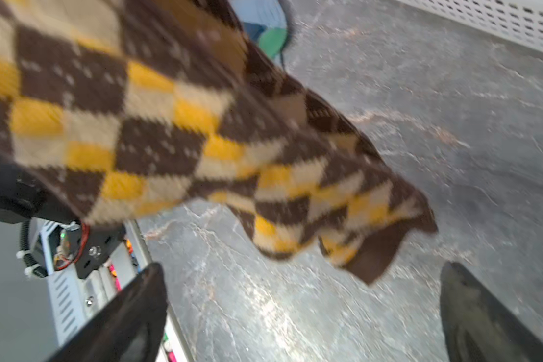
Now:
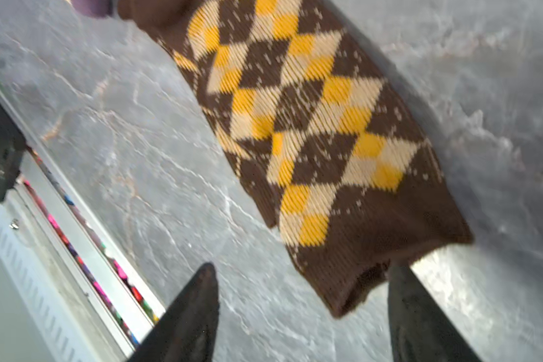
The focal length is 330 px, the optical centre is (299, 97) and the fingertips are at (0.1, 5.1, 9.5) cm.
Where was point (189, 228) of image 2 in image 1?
[251, 334]
